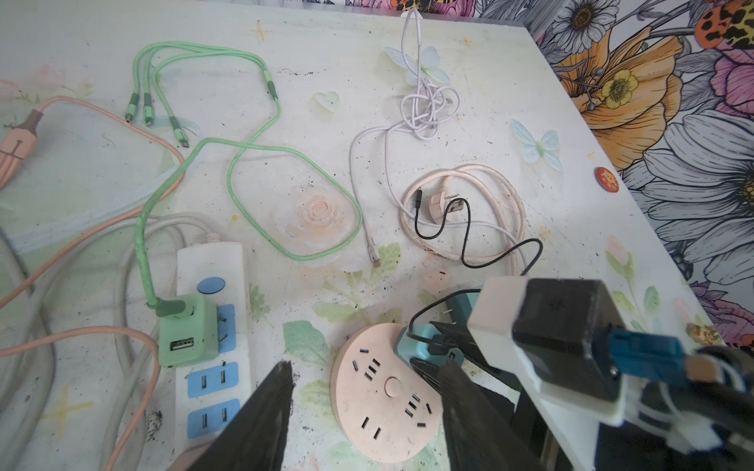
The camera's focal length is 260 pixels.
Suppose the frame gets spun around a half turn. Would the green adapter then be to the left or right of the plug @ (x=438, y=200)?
Right.
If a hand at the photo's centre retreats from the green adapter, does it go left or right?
Right.
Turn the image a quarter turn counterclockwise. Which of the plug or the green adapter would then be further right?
The green adapter.
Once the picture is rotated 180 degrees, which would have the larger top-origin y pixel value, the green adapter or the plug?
The plug.
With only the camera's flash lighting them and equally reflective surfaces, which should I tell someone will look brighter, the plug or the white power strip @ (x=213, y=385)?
The white power strip.
